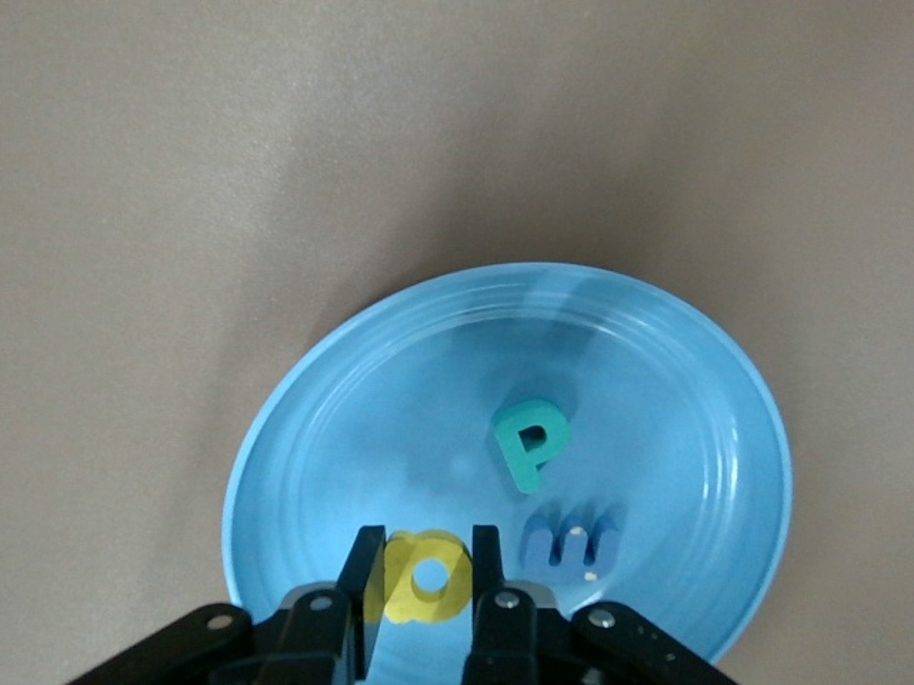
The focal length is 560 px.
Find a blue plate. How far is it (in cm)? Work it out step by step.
Location: (373, 434)
Edge pixels: (250, 428), (790, 475)
Size in the image = √((790 − 250)² + (475 − 428)²) = 542 px
Actual size ≈ 18.2 cm
Depth = focal length × actual size ÷ size in the image = 560 × 18.2 ÷ 542 = 18.8 cm
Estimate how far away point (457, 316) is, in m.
0.178
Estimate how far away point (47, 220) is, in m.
0.167
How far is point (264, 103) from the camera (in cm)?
16.6
